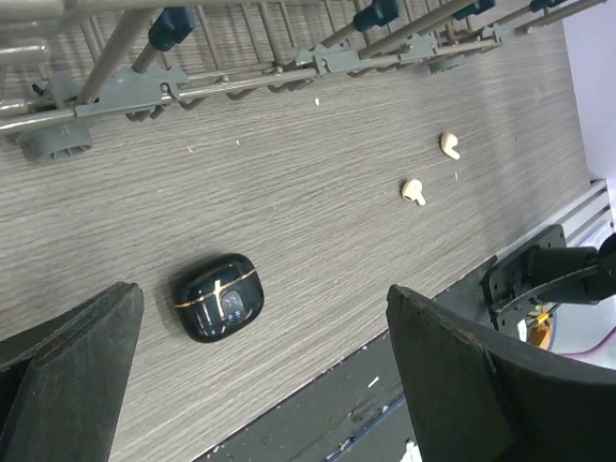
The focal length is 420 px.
Does the black charging case surpass 9 cm in width?
No
